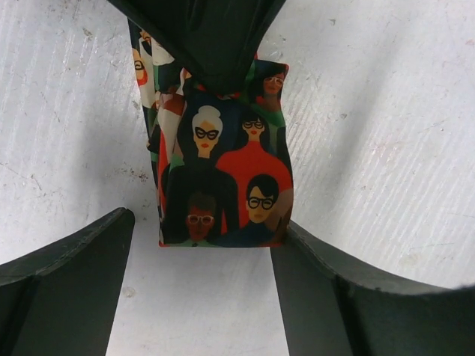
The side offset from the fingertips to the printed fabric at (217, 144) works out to 0.8cm to the right.
